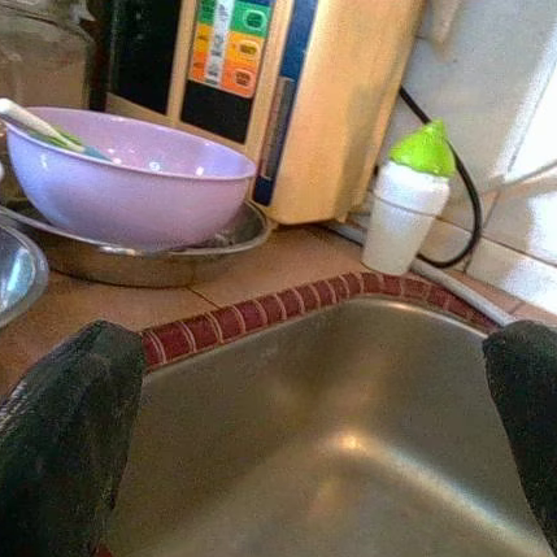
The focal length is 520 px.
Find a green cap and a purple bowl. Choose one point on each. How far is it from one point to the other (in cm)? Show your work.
Green cap: pixel (425, 152), depth ≈ 36.4 cm
Purple bowl: pixel (170, 187), depth ≈ 25.7 cm
Offset in the image plane ≈ 16.3 cm
Depth offset = 36.4 − 25.7 = 10.7 cm
Distance = √(offset in the image plane² + depth offset²) = √(16.3² + 10.7²) = 19.5 cm
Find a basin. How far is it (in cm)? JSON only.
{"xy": [321, 473], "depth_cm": 39.2}
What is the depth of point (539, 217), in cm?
41.7
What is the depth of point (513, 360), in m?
0.090
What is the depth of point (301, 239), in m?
0.421
